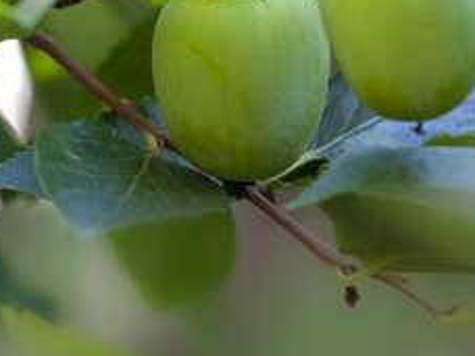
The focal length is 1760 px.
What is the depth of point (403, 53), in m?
0.401
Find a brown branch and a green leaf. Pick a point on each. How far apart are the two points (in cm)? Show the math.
Brown branch: pixel (246, 188), depth ≈ 46.4 cm
Green leaf: pixel (465, 209), depth ≈ 42.9 cm
Gap in the image plane ≈ 5.2 cm
Depth gap = 46.4 - 42.9 = 3.5 cm
Distance = √(gap in the image plane² + depth gap²) = √(5.2² + 3.5²) = 6.3 cm
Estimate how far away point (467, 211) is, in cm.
42.9
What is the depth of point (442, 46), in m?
0.401
